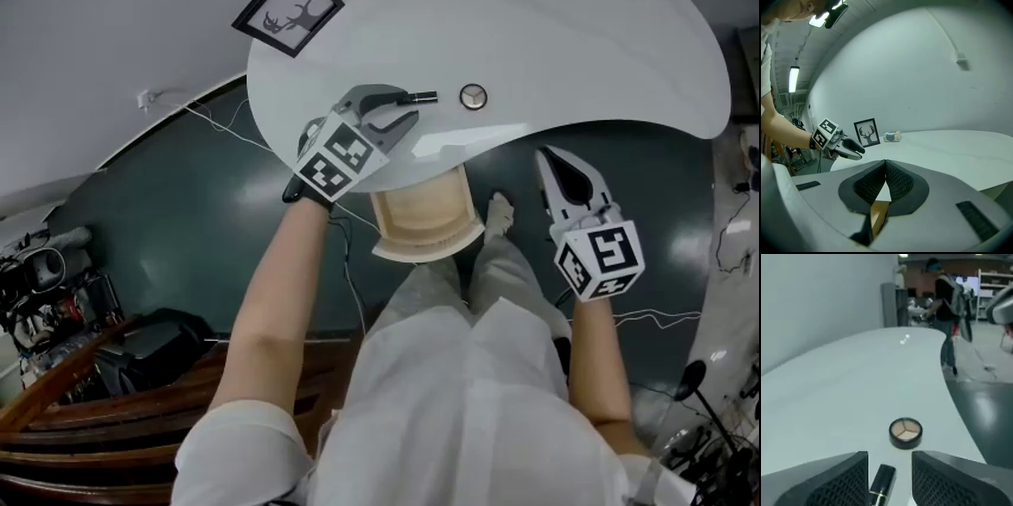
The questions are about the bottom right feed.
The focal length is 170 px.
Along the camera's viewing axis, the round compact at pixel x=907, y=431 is 22.6 centimeters out.
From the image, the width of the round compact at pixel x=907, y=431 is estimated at 4.5 centimeters.
